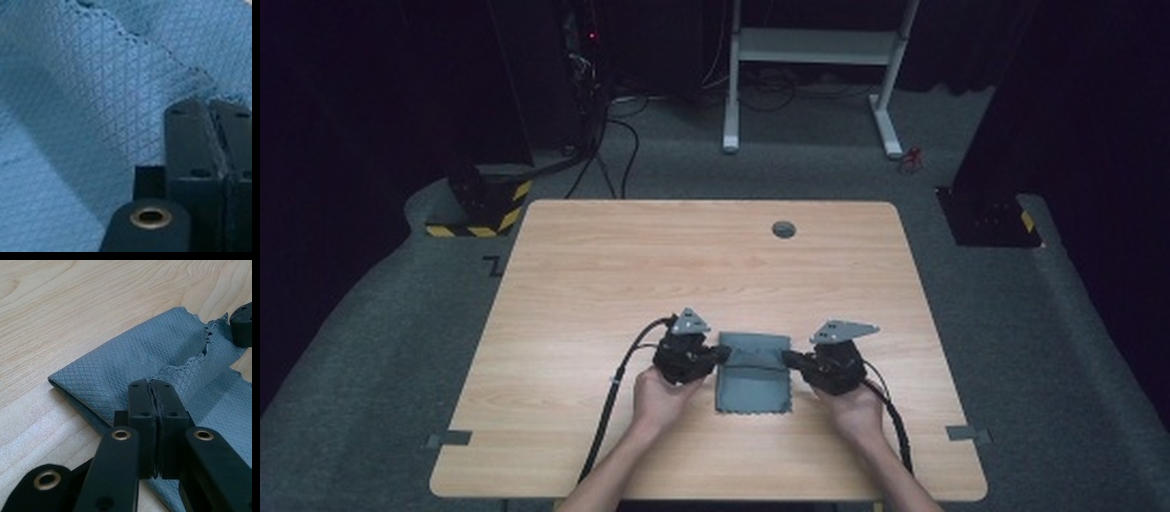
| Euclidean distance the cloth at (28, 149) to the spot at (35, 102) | 18 millimeters. |
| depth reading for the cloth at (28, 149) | 161 millimeters. |
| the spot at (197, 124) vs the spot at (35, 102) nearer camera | The spot at (197, 124). |
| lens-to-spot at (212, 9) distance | 154 millimeters. |
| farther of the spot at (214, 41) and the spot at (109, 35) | The spot at (214, 41). |
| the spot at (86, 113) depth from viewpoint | 120 millimeters. |
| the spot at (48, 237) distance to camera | 135 millimeters. |
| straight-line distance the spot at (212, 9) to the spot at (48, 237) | 85 millimeters. |
